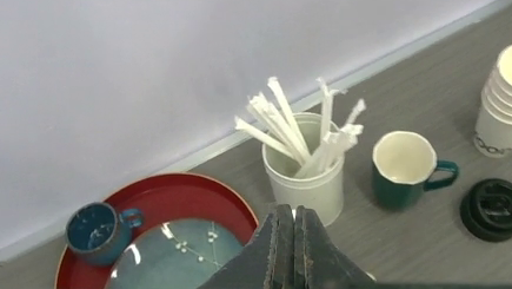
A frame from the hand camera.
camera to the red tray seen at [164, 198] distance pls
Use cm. 73.5 cm.
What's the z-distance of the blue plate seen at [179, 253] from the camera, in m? 0.674 m.
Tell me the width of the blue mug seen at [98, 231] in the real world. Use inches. 3.5 in.
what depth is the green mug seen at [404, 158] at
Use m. 0.657 m.
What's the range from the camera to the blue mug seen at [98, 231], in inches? 26.7 in.
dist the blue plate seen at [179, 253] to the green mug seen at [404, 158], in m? 0.352 m.
